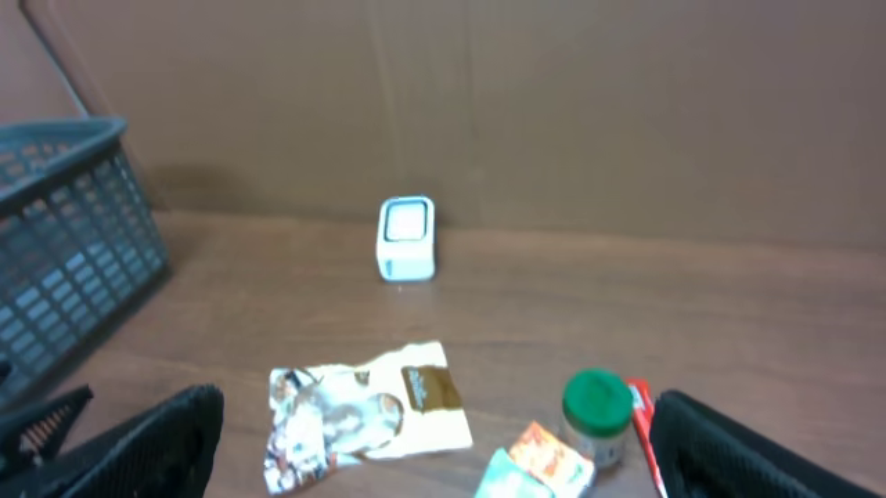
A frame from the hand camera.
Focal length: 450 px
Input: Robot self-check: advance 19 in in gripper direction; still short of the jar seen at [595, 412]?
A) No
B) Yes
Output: A) No
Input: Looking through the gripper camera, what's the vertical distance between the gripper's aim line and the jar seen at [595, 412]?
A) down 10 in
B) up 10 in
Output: A) down 10 in
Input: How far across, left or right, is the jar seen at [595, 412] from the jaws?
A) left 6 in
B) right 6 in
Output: B) right 6 in
